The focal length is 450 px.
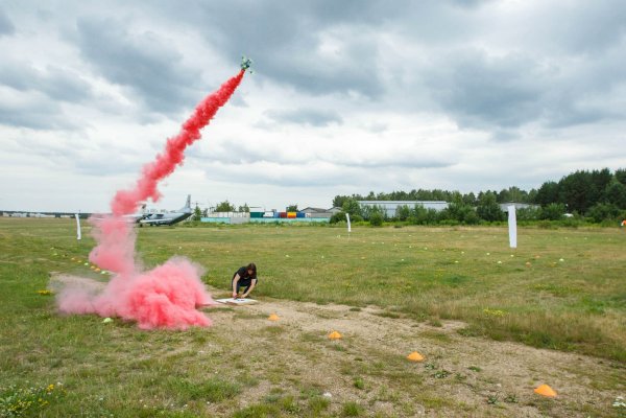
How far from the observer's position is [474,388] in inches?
270

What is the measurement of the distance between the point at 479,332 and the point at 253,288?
7.65 meters

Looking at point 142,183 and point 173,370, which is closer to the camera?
point 173,370

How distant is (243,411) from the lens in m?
5.91

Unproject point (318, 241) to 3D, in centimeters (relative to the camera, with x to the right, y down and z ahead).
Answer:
(48, 278, 3784)

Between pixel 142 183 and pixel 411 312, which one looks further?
pixel 142 183

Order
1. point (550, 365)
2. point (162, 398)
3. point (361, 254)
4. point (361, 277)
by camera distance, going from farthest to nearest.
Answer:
point (361, 254), point (361, 277), point (550, 365), point (162, 398)

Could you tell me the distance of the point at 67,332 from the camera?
31.4 feet

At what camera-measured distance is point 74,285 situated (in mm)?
16297

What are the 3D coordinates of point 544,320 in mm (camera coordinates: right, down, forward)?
(5396, 2595, 10461)

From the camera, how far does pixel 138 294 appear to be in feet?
37.0

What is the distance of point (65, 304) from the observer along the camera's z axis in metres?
11.8

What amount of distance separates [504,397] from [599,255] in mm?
23826

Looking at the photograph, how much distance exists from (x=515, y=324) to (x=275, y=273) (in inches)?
423

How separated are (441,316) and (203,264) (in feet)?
45.7

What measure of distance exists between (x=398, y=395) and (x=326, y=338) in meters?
3.23

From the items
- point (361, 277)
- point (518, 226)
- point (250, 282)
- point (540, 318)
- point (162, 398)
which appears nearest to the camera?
point (162, 398)

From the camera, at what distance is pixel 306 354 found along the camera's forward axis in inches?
331

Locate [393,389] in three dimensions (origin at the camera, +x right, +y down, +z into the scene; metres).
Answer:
(1.22, 2.72, 6.78)

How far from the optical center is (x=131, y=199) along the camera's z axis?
13977 millimetres

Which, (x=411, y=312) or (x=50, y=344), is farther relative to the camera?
(x=411, y=312)

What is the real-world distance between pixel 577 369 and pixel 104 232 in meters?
12.3

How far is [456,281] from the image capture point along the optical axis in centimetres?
1709
